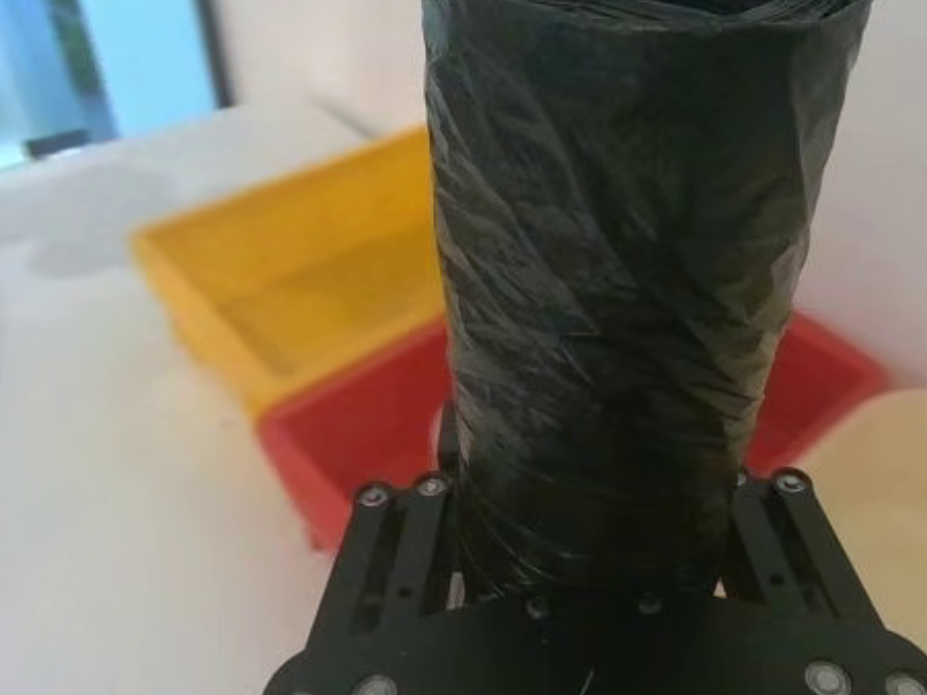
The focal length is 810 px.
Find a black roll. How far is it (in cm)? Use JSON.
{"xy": [638, 72], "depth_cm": 7.5}
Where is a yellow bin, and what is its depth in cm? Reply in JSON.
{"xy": [301, 274], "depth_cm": 53.8}
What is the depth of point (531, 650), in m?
0.11
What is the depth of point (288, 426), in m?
0.35
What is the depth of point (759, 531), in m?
0.14
